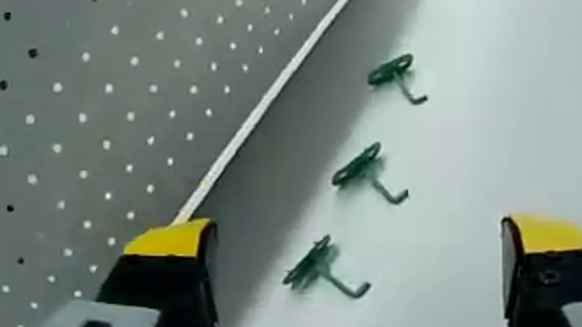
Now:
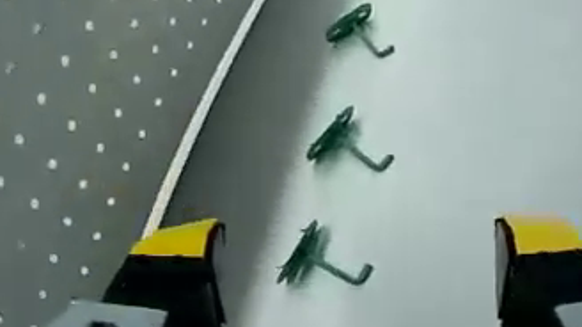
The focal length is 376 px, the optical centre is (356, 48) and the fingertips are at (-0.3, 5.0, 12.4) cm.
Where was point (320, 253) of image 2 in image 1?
[328, 265]
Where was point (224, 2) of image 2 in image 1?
[267, 51]
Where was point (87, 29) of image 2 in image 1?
[132, 63]
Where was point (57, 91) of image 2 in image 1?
[98, 112]
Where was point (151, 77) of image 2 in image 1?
[186, 113]
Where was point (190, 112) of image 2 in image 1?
[219, 150]
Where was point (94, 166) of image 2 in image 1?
[119, 182]
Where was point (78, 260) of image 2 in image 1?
[90, 258]
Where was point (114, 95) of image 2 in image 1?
[148, 124]
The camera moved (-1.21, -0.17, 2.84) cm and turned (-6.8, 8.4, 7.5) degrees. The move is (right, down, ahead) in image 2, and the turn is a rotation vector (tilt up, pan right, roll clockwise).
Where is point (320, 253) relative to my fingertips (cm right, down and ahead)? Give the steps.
In image 1: (328, 265)
Lens distortion: too large to triangulate
Depth ≈ 19.6 cm
Right of the camera ≈ -2.1 cm
Down from the camera ≈ 12.0 cm
Offset = (right, down, depth) − fingertips = (-2.1, 12.0, 19.6) − (-0.3, 5.0, 12.4) = (-1.8, 7.0, 7.2) cm
If I closed now, would that point be between the fingertips? no
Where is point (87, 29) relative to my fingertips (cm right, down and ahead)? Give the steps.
In image 1: (132, 63)
Lens distortion: too large to triangulate
Depth ≈ 17.5 cm
Right of the camera ≈ -15.4 cm
Down from the camera ≈ -1.1 cm
Offset = (right, down, depth) − fingertips = (-15.4, -1.1, 17.5) − (-0.3, 5.0, 12.4) = (-15.1, -6.1, 5.1) cm
If I closed now, would that point be between the fingertips? no
